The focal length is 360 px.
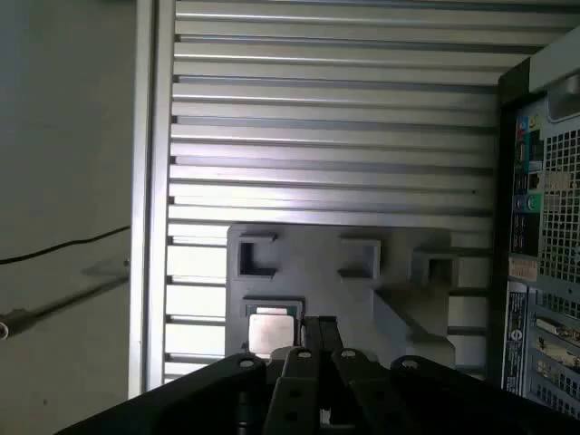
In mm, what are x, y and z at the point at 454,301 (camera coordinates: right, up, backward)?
(162, -79, -354)

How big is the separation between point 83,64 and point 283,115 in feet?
3.733

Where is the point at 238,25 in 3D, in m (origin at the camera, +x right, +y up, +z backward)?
(-0.051, 0.191, -0.347)

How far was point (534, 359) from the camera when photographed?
1.057ft

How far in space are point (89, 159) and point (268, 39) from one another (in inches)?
41.44

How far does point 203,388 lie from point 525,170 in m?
0.330

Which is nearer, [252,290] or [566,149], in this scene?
[566,149]

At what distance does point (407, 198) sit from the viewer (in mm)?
351

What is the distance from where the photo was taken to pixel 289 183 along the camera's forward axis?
35.3 centimetres

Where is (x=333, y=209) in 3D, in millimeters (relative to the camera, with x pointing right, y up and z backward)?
(42, 12, -353)

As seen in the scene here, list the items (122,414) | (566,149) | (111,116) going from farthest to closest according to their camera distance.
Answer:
1. (111,116)
2. (566,149)
3. (122,414)

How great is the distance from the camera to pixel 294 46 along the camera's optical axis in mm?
346

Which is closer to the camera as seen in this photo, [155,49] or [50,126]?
[155,49]

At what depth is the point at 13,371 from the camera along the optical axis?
121.8 cm

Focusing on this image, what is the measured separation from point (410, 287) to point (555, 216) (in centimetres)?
13.4

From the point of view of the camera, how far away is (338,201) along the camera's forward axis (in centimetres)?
35.2

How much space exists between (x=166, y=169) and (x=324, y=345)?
275 mm

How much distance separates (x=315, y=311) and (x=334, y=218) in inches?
3.63

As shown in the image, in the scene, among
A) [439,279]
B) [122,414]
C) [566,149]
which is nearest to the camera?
[122,414]

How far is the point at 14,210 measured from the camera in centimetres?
118.3

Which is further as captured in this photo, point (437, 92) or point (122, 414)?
point (437, 92)

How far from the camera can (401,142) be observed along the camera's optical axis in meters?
0.348

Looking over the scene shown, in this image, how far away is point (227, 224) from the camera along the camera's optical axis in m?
0.355
